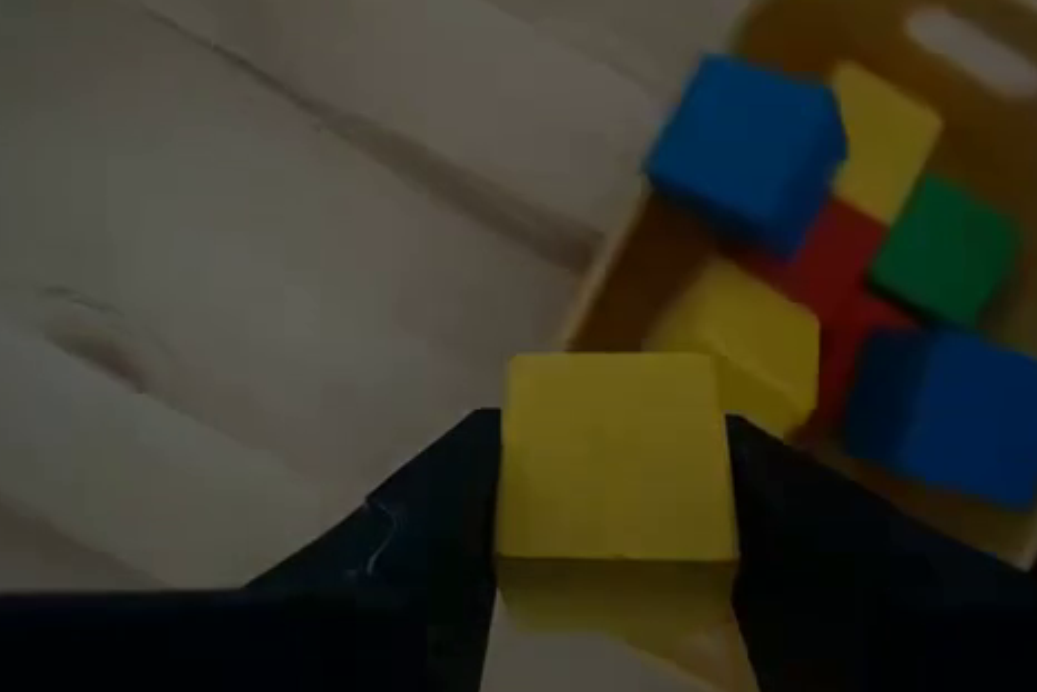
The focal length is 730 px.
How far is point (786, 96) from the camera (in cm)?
15.0
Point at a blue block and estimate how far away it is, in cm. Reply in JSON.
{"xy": [748, 152], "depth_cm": 15.1}
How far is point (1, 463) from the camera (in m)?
0.195
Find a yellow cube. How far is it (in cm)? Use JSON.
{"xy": [615, 512], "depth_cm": 8.7}
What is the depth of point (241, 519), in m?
0.198
